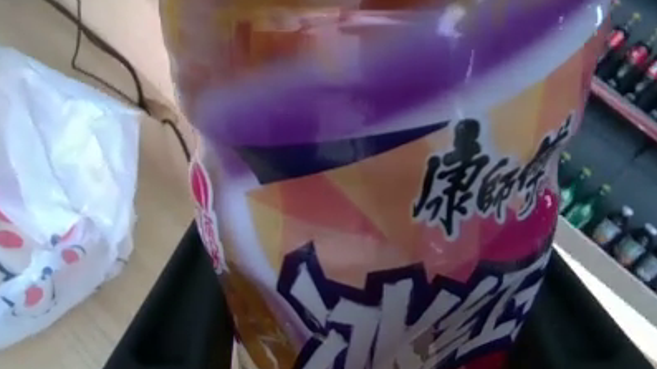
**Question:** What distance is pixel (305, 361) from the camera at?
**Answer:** Roughly 82 mm.

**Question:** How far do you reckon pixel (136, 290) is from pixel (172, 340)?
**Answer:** Roughly 289 mm.

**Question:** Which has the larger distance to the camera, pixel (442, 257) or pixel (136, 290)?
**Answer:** Pixel (136, 290).

